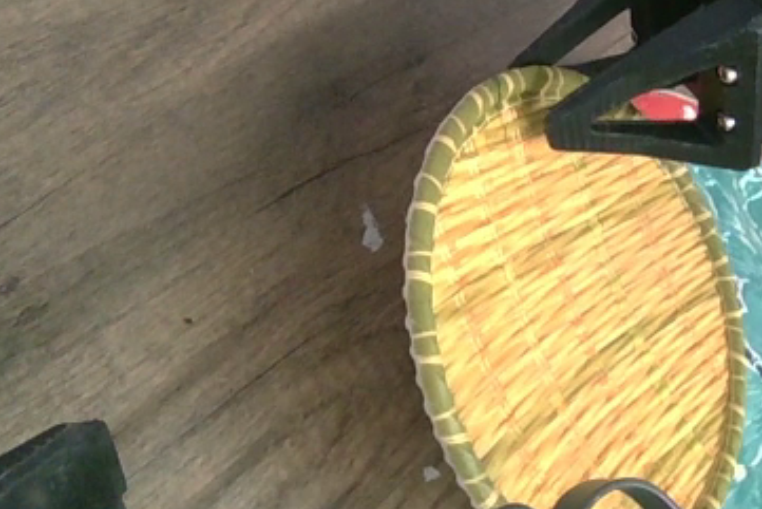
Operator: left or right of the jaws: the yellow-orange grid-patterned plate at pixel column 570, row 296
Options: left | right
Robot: right
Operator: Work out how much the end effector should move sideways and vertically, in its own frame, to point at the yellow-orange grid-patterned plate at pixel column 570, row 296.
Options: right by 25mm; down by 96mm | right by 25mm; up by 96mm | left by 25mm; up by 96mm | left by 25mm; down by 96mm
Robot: right by 25mm; down by 96mm
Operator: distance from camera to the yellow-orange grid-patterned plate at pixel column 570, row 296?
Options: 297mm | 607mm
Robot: 297mm
